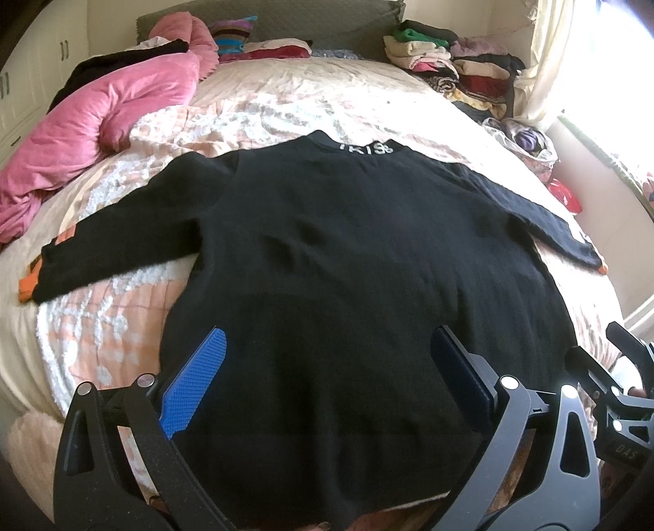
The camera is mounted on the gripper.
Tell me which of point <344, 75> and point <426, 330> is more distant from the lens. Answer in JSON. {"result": "point <344, 75>"}
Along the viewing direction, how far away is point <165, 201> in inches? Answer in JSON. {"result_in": 9.6}
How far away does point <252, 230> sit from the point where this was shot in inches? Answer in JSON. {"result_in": 9.0}
